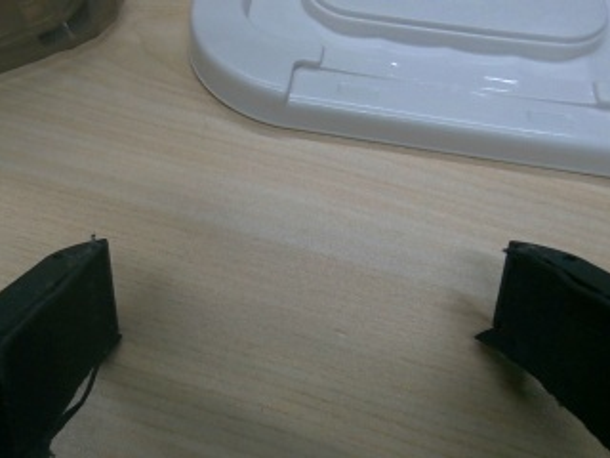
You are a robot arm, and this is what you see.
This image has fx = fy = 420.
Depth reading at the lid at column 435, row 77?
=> 13.1 cm
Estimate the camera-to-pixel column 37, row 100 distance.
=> 12.5 cm
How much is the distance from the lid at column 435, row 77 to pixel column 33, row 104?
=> 12.7 cm
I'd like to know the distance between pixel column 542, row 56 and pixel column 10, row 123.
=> 16.7 cm
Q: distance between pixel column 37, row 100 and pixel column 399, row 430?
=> 14.0 cm
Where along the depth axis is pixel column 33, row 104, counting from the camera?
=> 12.4 cm
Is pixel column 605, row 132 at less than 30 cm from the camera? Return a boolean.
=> true
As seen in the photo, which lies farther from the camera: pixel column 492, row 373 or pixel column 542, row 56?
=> pixel column 542, row 56
